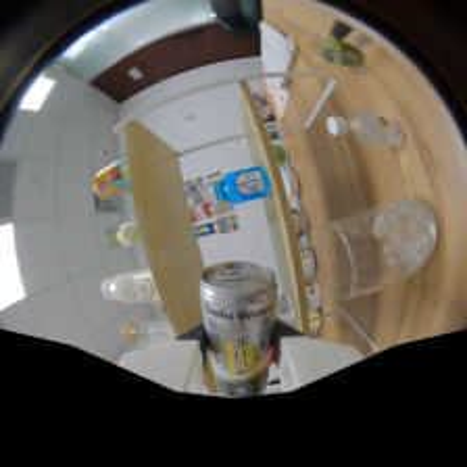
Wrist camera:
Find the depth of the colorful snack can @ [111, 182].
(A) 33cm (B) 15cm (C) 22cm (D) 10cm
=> C
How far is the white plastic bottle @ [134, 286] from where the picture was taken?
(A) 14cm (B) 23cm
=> B
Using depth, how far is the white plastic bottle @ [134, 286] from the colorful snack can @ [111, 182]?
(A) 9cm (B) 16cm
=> B
